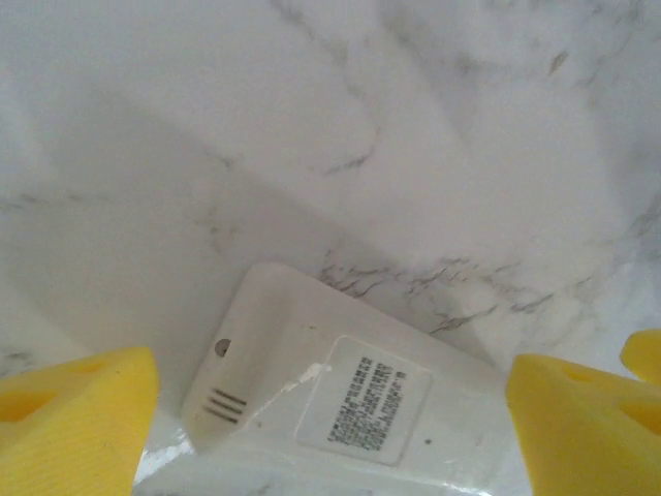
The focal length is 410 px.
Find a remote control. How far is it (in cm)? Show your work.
Position in the image: (341, 392)
Edge pixels: (321, 476), (397, 321)
Apparent size = √((397 − 321)² + (476 − 321)²) = 173 px
Actual size ≈ 5.1 cm
Depth = focal length × actual size / apparent size = 410 × 5.1 / 173 = 12.1 cm
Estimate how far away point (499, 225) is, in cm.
16.8
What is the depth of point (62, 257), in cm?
9.5
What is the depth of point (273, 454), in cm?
10.8
